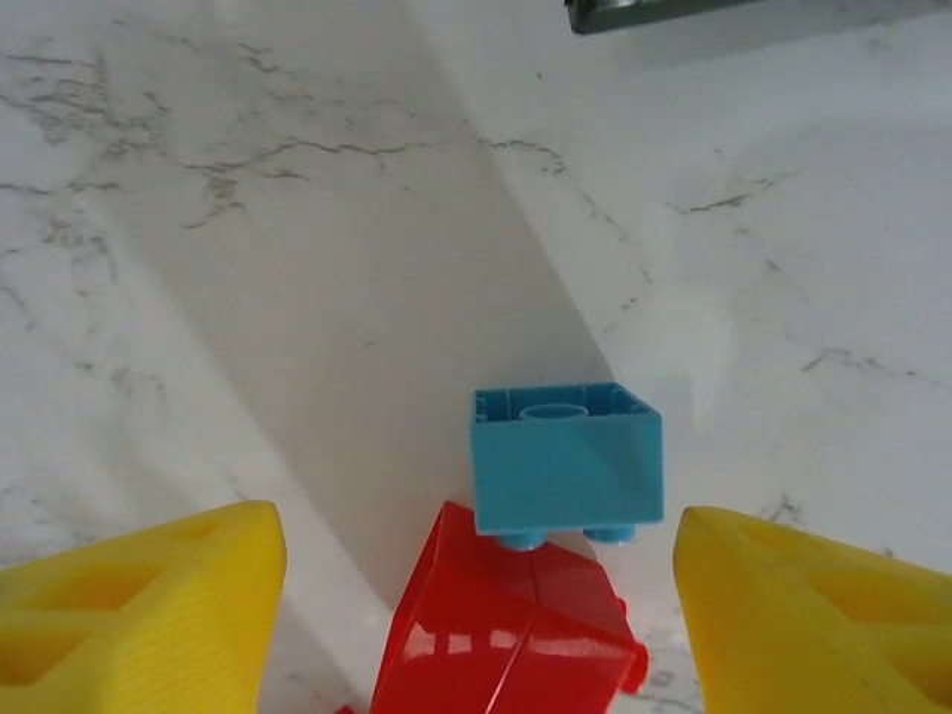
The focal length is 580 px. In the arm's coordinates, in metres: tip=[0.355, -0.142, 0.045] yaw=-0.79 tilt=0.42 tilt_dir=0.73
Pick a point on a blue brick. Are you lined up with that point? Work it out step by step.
Blue brick: at (567, 461)
Where the gripper would land: (479, 531)
Offset right in the picture ≈ 0.014 m
Offset up in the picture ≈ 0.011 m
Picture right, in the arm's axes = (cos(yaw), sin(yaw)) = (cos(-0.79), sin(-0.79)) = (0.704, -0.710)
Picture up, in the arm's axes = (-sin(yaw), cos(yaw)) = (0.710, 0.704)
Move = offset right × picture right + offset up × picture up = 0.014 × (0.704, -0.710) + 0.011 × (0.710, 0.704) = (0.018, -0.002) m
Goal = tip + move = (0.355, -0.142) + (0.018, -0.002) = (0.373, -0.144) m
Length of the move = √(0.018² + (-0.002)²) = 0.018 m
Lined up (within 0.02 m)? 0.018 < 0.02, so yes
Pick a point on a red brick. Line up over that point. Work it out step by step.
Red brick: at (507, 631)
Where the gripper would land: (479, 531)
Offset right in the picture ≈ 0.004 m
Offset up in the picture ≈ -0.018 m
Picture right, in the arm's axes = (cos(yaw), sin(yaw)) = (cos(-0.79), sin(-0.79)) = (0.704, -0.710)
Picture up, in the arm's axes = (-sin(yaw), cos(yaw)) = (0.710, 0.704)
Move = offset right × picture right + offset up × picture up = 0.004 × (0.704, -0.710) + (-0.018) × (0.710, 0.704) = (-0.010, -0.016) m
Goal = tip + move = (0.355, -0.142) + (-0.010, -0.016) = (0.345, -0.158) m
Length of the move = √((-0.010)² + (-0.016)²) = 0.019 m
Lined up before moving (within 0.02 m)? 0.019 < 0.02, so yes
